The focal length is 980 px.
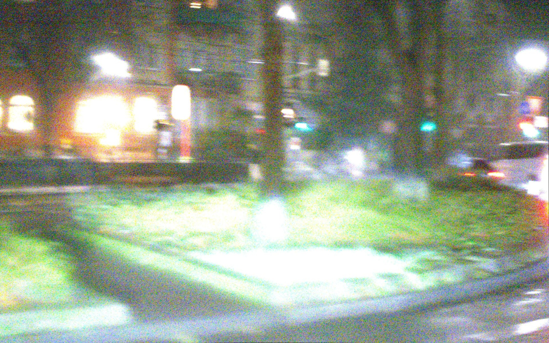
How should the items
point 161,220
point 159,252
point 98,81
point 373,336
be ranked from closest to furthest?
point 373,336
point 159,252
point 161,220
point 98,81

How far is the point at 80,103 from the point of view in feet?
197

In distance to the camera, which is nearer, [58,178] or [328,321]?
[328,321]

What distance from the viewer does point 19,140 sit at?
6055 cm

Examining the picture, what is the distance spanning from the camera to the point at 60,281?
26.8 ft

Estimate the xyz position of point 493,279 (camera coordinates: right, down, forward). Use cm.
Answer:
(257, 129, 1142)

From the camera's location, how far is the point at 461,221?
16.5 metres

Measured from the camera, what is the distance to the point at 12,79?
60.4m

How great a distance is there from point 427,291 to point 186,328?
3.31m

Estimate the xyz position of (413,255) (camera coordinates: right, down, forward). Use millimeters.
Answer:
(1829, 1131, 12676)

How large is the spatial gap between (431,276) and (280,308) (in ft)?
7.71

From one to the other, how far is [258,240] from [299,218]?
1257 mm

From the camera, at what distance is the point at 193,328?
812 cm

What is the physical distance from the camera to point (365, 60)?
70150 mm

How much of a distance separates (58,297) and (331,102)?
63.5m

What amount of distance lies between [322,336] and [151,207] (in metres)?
6.05

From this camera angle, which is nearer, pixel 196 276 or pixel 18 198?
pixel 196 276

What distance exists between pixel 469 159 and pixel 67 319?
23.3m

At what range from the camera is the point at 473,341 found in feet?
26.9

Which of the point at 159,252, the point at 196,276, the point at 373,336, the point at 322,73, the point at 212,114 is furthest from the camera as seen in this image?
the point at 322,73

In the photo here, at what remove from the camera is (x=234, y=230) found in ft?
43.9

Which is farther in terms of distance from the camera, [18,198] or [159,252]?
[18,198]

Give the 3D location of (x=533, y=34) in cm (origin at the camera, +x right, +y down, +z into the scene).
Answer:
(547, -277, 2052)
